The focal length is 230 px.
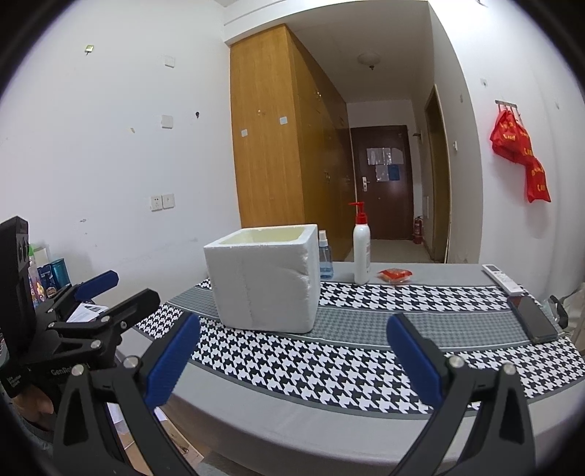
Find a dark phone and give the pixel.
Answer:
(532, 319)

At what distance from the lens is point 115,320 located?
0.346ft

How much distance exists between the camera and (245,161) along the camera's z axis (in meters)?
1.729

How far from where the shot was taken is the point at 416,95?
2.401m

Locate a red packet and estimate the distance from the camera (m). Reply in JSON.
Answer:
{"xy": [396, 275], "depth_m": 0.511}

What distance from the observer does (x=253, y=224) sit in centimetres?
186.3

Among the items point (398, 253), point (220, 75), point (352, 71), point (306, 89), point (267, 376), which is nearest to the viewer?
point (267, 376)

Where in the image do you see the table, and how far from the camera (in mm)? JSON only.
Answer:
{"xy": [363, 348], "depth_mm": 314}

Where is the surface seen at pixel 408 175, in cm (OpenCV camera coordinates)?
(200.7, -128.5, 336.7)

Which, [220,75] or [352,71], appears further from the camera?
[352,71]

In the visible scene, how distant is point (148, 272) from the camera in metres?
1.111

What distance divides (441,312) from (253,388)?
0.367 metres

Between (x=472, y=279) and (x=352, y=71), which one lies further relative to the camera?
(x=352, y=71)

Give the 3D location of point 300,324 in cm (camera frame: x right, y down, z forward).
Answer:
(1.3, 12.8, 36.7)

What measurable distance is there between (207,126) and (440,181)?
2619 millimetres

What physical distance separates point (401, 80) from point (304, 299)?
138.69 inches

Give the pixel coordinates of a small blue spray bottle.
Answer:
(324,262)

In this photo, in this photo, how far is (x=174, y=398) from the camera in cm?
23.5

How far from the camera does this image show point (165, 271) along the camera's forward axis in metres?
1.224

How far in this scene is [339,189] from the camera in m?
2.697

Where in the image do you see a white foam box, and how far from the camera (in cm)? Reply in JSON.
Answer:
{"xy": [265, 278], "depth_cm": 35.4}

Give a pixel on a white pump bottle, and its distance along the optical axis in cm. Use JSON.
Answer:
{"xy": [361, 253], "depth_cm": 51.5}

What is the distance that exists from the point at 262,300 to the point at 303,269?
0.090 m
